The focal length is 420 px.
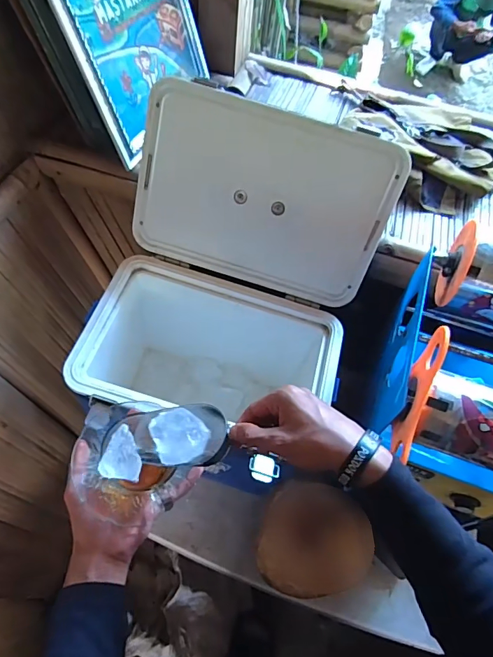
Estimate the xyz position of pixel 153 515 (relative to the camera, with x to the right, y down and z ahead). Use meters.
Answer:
(-0.104, 0.209, 0.463)

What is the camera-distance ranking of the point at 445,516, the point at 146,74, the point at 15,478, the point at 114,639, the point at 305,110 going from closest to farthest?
the point at 445,516, the point at 114,639, the point at 146,74, the point at 15,478, the point at 305,110

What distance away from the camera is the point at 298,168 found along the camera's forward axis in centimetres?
60.1

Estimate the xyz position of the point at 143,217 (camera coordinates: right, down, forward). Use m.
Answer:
(-0.162, -0.174, 0.665)

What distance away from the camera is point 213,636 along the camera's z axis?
103.0cm

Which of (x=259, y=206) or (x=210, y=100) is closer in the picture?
(x=210, y=100)

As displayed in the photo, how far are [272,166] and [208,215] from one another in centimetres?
11.9

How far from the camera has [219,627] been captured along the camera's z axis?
105.3cm

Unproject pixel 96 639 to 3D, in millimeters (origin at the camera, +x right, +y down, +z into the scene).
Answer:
(-139, 287, 380)

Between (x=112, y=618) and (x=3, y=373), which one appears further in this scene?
(x=3, y=373)

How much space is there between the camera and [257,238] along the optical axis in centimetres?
65.7

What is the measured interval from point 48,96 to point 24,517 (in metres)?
0.802

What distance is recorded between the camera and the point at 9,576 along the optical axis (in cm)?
82.1

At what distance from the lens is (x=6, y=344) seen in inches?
29.27

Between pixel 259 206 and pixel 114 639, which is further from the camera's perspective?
pixel 259 206

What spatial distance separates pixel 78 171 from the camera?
731mm

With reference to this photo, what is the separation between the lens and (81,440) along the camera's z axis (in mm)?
482

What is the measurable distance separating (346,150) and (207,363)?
45.8 centimetres

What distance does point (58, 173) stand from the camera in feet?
2.404

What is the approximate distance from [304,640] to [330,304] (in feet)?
3.462

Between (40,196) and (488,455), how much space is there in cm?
78.2

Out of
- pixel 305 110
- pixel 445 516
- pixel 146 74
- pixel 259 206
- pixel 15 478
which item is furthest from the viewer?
pixel 305 110

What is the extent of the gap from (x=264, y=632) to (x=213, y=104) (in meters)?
1.332
